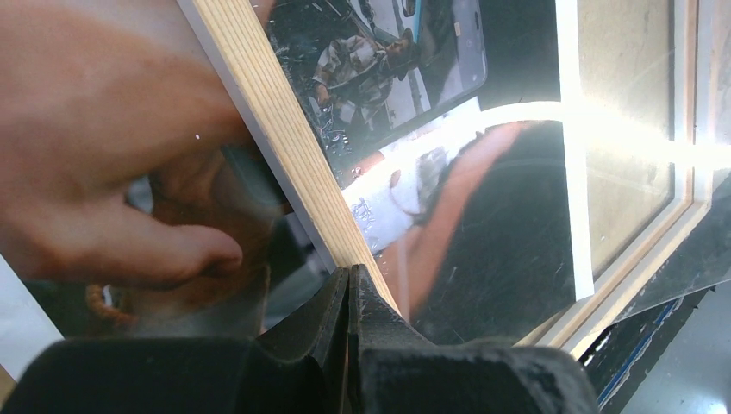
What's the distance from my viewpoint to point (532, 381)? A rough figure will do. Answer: 3 centimetres
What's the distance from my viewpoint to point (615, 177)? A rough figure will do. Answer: 29 centimetres
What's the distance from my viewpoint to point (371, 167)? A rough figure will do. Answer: 17 centimetres
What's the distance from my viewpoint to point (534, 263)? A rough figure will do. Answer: 25 centimetres
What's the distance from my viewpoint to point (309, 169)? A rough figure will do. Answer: 15 centimetres
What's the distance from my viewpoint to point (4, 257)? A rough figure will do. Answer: 11 centimetres
